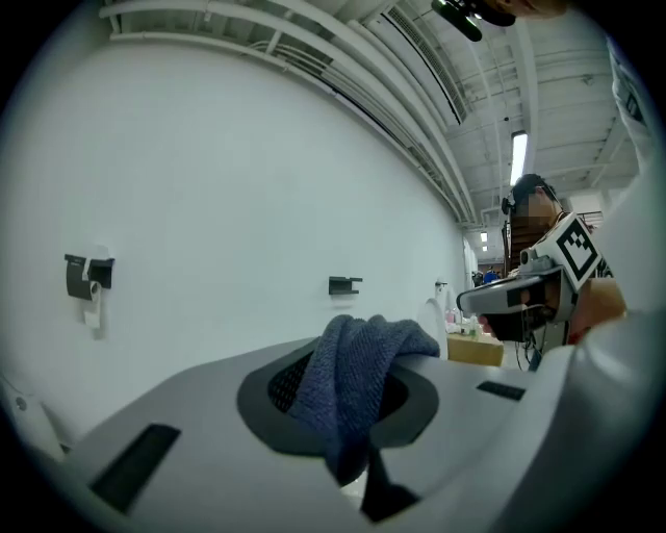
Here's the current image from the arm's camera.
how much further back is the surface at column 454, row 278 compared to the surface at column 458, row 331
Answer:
Along the optical axis, the surface at column 454, row 278 is offset behind the surface at column 458, row 331 by 166.0 cm.
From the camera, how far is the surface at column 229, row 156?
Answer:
The estimated depth of the surface at column 229, row 156 from the camera is 54.8 cm.
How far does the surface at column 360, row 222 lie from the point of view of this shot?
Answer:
From the lens, the surface at column 360, row 222 is about 103.5 cm away.
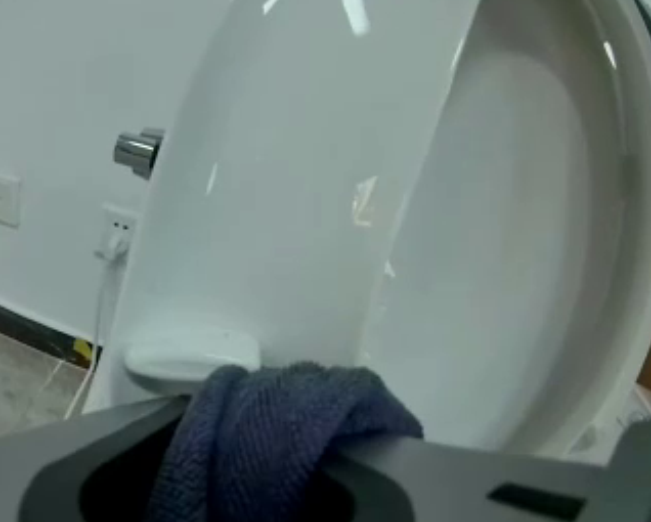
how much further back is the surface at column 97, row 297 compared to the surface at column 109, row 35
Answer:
Along the optical axis, the surface at column 97, row 297 is offset behind the surface at column 109, row 35 by 15.9 cm.
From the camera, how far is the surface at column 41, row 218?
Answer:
The estimated depth of the surface at column 41, row 218 from the camera is 36.8 cm.
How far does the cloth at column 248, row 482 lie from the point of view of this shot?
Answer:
From the lens, the cloth at column 248, row 482 is about 7.1 cm away.
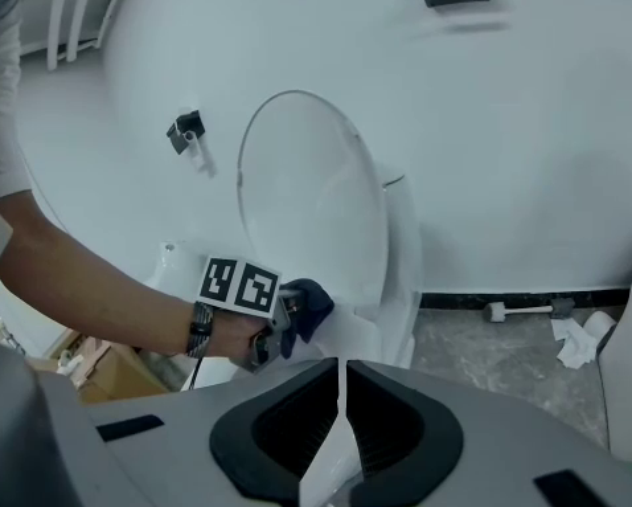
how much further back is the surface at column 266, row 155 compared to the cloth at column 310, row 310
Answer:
Along the optical axis, the surface at column 266, row 155 is offset behind the cloth at column 310, row 310 by 5.4 cm.
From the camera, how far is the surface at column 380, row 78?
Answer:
The estimated depth of the surface at column 380, row 78 from the camera is 43.1 cm.
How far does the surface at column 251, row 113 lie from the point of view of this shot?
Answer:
From the lens, the surface at column 251, row 113 is about 66.8 cm away.
